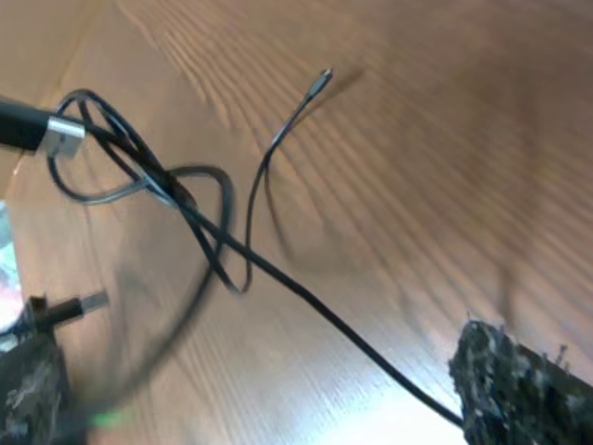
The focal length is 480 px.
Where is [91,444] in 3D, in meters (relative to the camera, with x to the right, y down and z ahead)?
(-0.223, 0.241, 0.510)

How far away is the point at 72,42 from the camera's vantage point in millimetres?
806

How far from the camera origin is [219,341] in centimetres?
41.4

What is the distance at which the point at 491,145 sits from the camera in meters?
0.298

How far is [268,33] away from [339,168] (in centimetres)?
17.8

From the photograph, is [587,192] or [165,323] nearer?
[587,192]

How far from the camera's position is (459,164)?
0.308m

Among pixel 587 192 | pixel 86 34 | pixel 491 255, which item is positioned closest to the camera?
pixel 587 192

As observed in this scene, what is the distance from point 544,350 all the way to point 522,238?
5.8 centimetres

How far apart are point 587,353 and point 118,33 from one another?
2.295 ft

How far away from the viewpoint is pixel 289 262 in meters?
0.381

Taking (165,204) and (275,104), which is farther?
(165,204)

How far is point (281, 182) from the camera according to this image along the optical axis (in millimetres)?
405

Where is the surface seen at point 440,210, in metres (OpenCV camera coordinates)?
(0.088, -0.008, 0.310)

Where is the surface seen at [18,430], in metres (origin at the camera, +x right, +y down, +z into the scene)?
(-0.052, 0.039, 0.086)

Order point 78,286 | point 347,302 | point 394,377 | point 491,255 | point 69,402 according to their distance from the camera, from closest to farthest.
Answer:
point 491,255
point 394,377
point 347,302
point 69,402
point 78,286

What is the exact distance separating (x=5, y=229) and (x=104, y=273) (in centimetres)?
55.7

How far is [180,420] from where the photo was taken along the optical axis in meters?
0.425

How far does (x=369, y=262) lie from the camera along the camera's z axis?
1.101ft

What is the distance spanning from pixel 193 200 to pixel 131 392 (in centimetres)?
20.6

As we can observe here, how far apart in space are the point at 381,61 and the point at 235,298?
0.730 ft

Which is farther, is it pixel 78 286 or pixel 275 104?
pixel 78 286

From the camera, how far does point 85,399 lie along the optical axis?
539 millimetres
